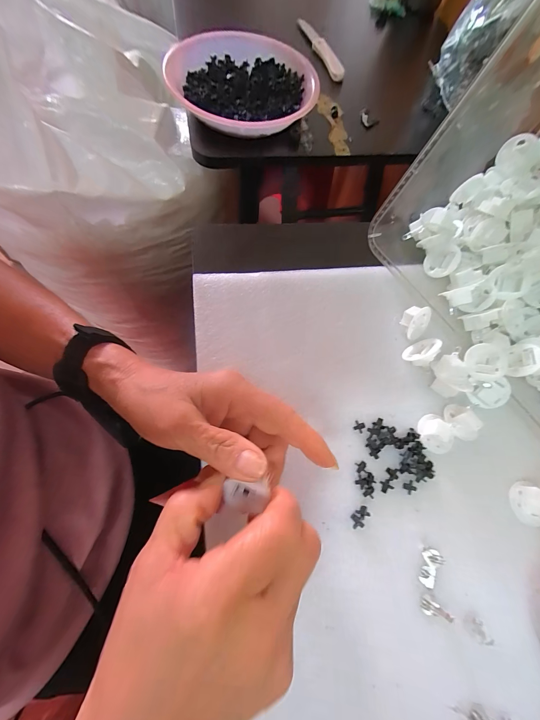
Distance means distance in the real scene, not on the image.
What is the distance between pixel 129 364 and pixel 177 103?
1.576 feet

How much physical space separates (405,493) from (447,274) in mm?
208

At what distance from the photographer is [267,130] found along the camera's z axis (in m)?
0.343

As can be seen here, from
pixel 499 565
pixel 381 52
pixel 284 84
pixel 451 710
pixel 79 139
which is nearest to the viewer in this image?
pixel 451 710

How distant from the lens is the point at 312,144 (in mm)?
369

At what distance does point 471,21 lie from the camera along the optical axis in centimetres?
38.0

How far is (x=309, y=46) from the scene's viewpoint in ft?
1.465

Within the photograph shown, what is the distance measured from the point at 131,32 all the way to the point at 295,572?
0.738 meters

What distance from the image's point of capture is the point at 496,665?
0.626 ft

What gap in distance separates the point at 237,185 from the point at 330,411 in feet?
1.149

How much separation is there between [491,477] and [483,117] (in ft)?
1.585

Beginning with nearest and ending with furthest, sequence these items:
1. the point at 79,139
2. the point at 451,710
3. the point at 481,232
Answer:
the point at 451,710 → the point at 481,232 → the point at 79,139

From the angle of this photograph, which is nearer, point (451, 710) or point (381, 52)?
point (451, 710)

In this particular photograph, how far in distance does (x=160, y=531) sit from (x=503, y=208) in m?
0.375

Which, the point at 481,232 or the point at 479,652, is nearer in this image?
the point at 479,652

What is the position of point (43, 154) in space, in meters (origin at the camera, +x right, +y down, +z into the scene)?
(-0.247, -0.224, 0.308)

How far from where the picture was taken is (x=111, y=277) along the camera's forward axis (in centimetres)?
47.0

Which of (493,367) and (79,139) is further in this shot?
(79,139)

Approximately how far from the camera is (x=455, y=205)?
0.310 m

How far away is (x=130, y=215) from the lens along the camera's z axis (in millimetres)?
354

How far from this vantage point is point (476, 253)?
0.945 feet

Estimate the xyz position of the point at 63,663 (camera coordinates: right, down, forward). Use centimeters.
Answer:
(-19.7, 28.9, 27.0)

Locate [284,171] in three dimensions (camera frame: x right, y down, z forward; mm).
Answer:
(20, -256, 383)
